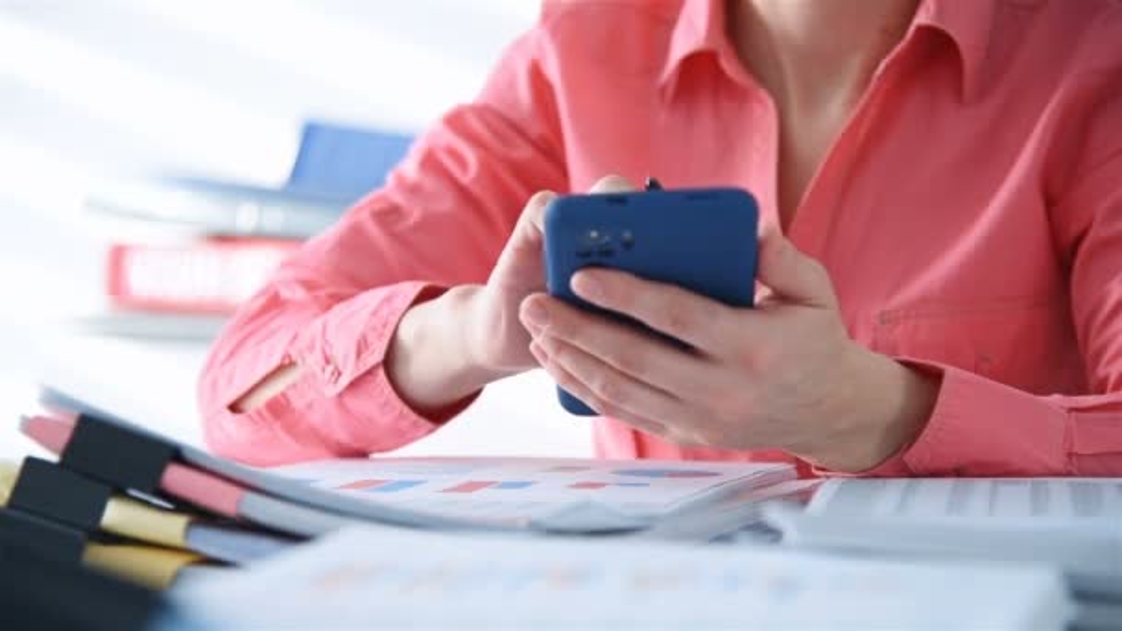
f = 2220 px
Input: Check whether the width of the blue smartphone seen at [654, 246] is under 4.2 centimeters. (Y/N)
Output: N
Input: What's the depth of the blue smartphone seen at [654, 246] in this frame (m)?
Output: 0.800 meters
